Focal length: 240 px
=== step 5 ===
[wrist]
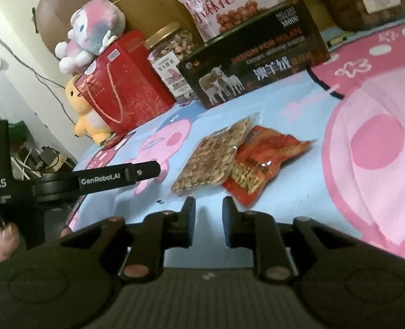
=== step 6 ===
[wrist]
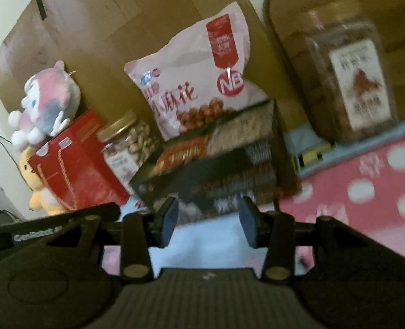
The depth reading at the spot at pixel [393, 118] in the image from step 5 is 12.4 cm.
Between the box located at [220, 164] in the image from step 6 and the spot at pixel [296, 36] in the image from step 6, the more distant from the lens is the spot at pixel [296, 36] in the image from step 6.
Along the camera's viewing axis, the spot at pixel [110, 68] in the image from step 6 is 43.6 cm out.
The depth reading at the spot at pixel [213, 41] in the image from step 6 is 34.4 cm.
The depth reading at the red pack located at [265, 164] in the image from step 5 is 16.7 cm.
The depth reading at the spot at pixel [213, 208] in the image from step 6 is 27.9 cm.
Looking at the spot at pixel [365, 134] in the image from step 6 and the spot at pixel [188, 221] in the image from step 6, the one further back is the spot at pixel [188, 221] in the image from step 6.
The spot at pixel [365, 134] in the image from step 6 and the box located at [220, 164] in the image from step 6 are 18.1 cm apart.
